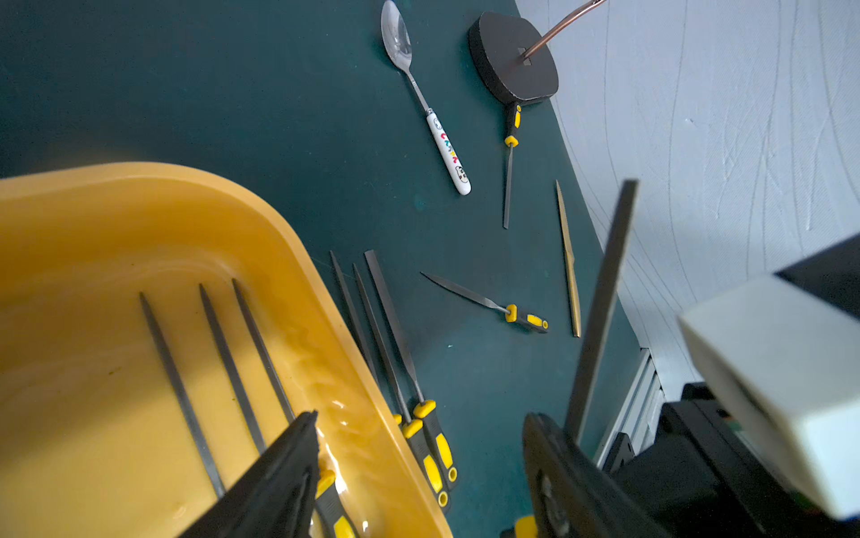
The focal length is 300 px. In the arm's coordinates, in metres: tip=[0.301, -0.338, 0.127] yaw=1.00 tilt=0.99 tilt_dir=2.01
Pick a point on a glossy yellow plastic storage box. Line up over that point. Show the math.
Glossy yellow plastic storage box: pixel (109, 232)
Spot straight below the gripper: (311, 405)
Error right in the picture: about -0.095 m
Error up in the picture: about 0.067 m
Picture right, in the arm's axes = (cos(yaw), sin(yaw)) = (cos(1.00), sin(1.00)) = (0.540, 0.841)
Picture up, in the arm's axes = (-sin(yaw), cos(yaw)) = (-0.841, 0.540)
Move = error right * picture right + error up * picture up = -0.095 * (0.540, 0.841) + 0.067 * (-0.841, 0.540) = (-0.108, -0.044) m
Goal = tip + move = (0.301, -0.338) + (-0.108, -0.044) = (0.193, -0.382) m
Distance to move = sqrt((-0.108)^2 + (-0.044)^2) = 0.117 m
Lined up already (within 0.02 m)? 0.117 >= 0.02, so no
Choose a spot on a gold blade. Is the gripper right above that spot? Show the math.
Gold blade: pixel (562, 215)
Spot straight below the gripper: (311, 405)
Error right in the picture: about 0.336 m
Error up in the picture: about 0.215 m
Picture right, in the arm's axes = (cos(yaw), sin(yaw)) = (cos(1.00), sin(1.00)) = (0.540, 0.841)
Picture up, in the arm's axes = (-sin(yaw), cos(yaw)) = (-0.841, 0.540)
Move = error right * picture right + error up * picture up = 0.336 * (0.540, 0.841) + 0.215 * (-0.841, 0.540) = (0.001, 0.399) m
Goal = tip + move = (0.301, -0.338) + (0.001, 0.399) = (0.302, 0.061) m
Distance to move = sqrt(0.001^2 + 0.399^2) = 0.399 m
Lined up (within 0.02 m)? 0.399 >= 0.02, so no
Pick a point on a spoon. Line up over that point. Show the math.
Spoon: pixel (395, 38)
Spot straight below the gripper: (311, 405)
Error right in the picture: about 0.043 m
Error up in the picture: about 0.297 m
Picture right, in the arm's axes = (cos(yaw), sin(yaw)) = (cos(1.00), sin(1.00)) = (0.540, 0.841)
Picture up, in the arm's axes = (-sin(yaw), cos(yaw)) = (-0.841, 0.540)
Move = error right * picture right + error up * picture up = 0.043 * (0.540, 0.841) + 0.297 * (-0.841, 0.540) = (-0.227, 0.197) m
Goal = tip + move = (0.301, -0.338) + (-0.227, 0.197) = (0.074, -0.141) m
Distance to move = sqrt((-0.227)^2 + 0.197^2) = 0.301 m
Lined up already (within 0.02 m)? 0.301 >= 0.02, so no
